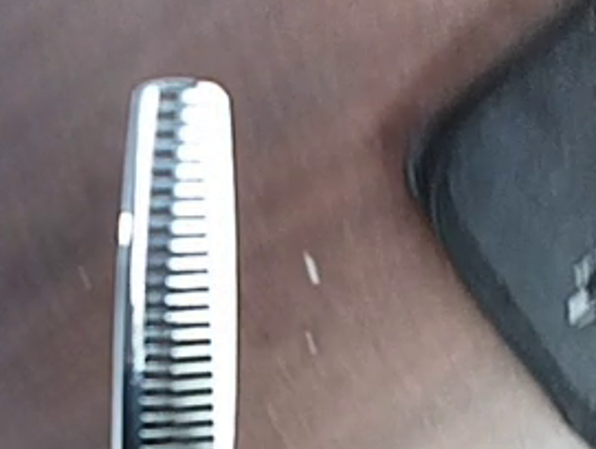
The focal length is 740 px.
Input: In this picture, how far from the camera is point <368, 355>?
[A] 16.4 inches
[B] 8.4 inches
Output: B
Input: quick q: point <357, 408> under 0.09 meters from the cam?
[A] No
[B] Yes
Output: A
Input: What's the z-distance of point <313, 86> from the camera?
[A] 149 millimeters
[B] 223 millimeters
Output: B
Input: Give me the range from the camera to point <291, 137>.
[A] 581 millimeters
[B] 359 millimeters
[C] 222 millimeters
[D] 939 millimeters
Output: C
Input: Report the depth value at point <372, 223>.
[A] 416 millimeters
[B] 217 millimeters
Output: B
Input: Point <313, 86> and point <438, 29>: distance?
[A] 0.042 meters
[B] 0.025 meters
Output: A
